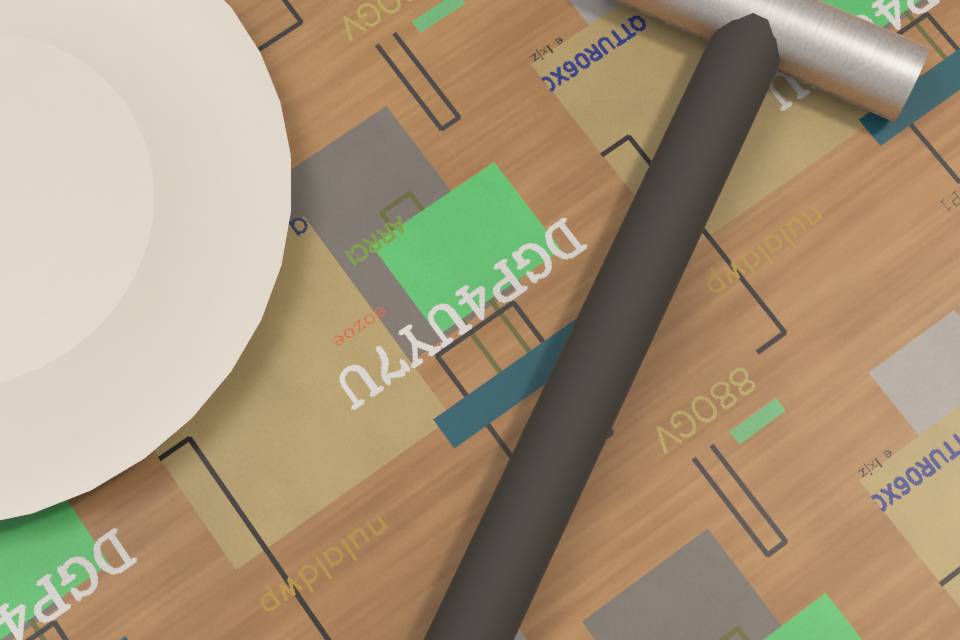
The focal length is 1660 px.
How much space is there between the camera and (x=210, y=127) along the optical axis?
21.75 inches

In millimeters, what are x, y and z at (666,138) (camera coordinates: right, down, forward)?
(61, -59, 544)

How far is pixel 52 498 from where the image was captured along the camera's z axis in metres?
0.52

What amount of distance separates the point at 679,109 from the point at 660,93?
2.4 centimetres

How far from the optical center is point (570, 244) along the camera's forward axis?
554mm

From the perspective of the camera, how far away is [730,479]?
1.752ft

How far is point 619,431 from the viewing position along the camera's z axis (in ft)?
1.76

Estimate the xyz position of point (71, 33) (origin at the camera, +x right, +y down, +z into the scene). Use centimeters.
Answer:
(-13.9, -9.8, 56.6)

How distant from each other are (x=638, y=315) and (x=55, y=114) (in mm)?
208

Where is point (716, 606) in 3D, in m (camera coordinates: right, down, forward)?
(0.074, 0.090, 0.523)

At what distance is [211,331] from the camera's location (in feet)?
1.75

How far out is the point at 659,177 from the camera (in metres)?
0.54

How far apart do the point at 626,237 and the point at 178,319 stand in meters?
0.15

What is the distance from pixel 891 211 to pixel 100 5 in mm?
276

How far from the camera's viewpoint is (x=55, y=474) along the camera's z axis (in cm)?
51.9

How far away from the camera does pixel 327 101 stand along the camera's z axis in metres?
0.57

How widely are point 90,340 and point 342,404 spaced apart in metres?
0.08

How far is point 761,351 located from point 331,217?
5.88 inches
